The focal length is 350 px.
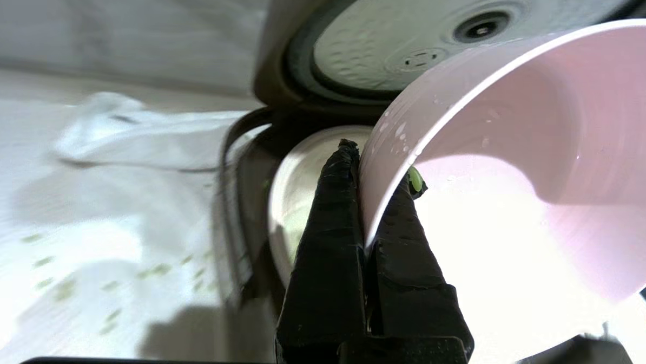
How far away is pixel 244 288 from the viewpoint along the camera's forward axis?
249 millimetres

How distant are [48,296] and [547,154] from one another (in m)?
0.41

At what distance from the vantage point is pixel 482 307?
0.18m

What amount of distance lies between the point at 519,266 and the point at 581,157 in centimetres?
6.1

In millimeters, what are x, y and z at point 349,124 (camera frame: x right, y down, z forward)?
(25, -57, 343)

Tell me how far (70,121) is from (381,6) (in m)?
0.43

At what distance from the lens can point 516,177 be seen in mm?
174

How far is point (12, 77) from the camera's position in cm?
41.7

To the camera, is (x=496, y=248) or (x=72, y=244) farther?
(x=72, y=244)

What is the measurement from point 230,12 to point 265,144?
0.24 m

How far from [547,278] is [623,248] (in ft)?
0.11

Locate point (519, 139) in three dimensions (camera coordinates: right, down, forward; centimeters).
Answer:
(9.2, -2.0, 16.5)

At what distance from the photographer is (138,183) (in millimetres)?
429

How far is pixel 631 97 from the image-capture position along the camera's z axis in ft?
0.44

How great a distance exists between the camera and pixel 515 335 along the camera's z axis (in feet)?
0.56

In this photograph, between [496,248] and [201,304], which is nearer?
[496,248]

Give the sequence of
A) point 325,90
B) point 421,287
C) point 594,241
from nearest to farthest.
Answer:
point 421,287 → point 594,241 → point 325,90

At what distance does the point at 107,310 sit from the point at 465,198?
1.109 feet

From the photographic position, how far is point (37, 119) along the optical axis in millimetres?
430

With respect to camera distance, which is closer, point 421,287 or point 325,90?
point 421,287

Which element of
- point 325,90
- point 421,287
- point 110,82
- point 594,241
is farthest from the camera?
point 110,82

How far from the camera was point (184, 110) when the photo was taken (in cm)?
52.2

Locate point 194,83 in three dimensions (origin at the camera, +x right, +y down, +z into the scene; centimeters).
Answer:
(-18.7, -14.3, 50.9)
